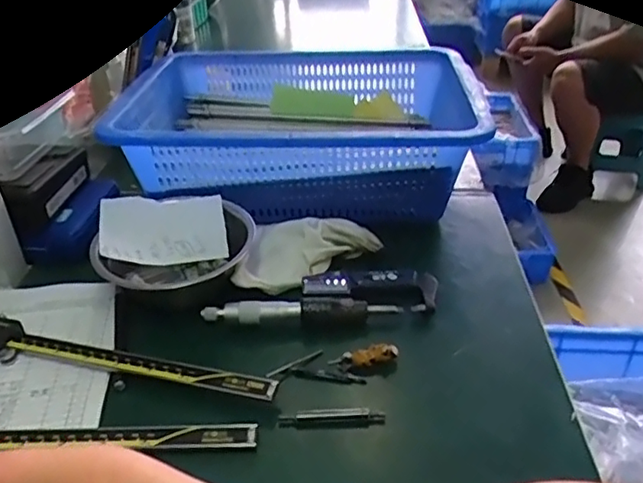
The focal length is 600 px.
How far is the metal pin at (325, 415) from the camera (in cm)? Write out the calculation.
Endpoints: (278, 417), (386, 415)
Real size ≈ 7.1 cm
Size in the image = √((386 - 278)² + (417 - 415)²) = 108 px
Depth = focal length · real size / size in the image = 600 · 7.1 / 108 = 39.4 cm
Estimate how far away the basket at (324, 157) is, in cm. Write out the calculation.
Endpoints: (94, 134), (494, 134)
Real size ≈ 41.9 cm
Size in the image = 494 - 94 = 400 px
Depth = focal length · real size / size in the image = 600 · 41.9 / 400 = 62.9 cm
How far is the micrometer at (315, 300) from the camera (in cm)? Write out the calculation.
Endpoints: (201, 310), (436, 304)
Real size ≈ 18.9 cm
Size in the image = √((436 - 201)² + (310 - 304)²) = 235 px
Depth = focal length · real size / size in the image = 600 · 18.9 / 235 = 48.3 cm
